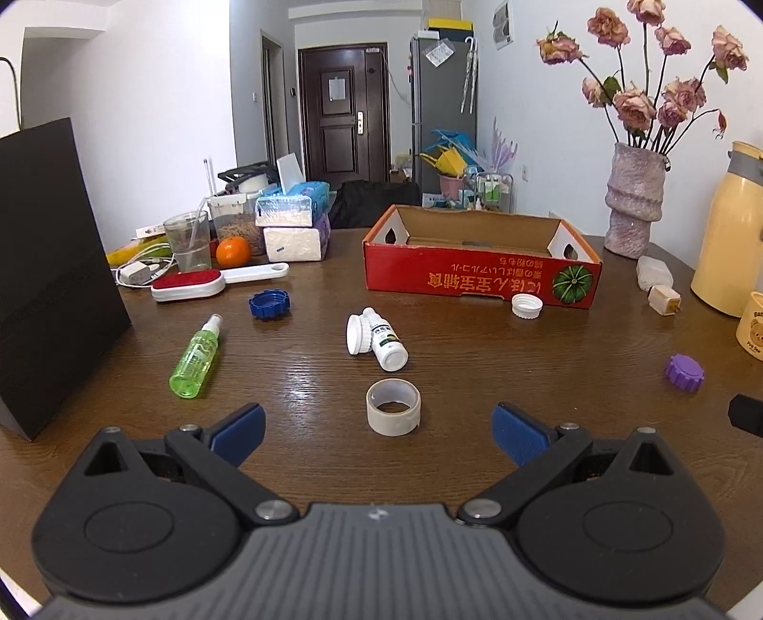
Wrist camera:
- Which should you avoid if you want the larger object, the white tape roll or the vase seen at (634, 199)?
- the white tape roll
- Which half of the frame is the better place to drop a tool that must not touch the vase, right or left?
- left
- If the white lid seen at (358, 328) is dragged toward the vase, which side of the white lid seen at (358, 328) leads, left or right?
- right
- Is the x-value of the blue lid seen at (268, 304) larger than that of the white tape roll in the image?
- no
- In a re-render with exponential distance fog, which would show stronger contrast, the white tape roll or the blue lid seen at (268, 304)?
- the white tape roll
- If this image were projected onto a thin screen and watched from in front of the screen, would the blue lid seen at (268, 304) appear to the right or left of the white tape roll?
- left
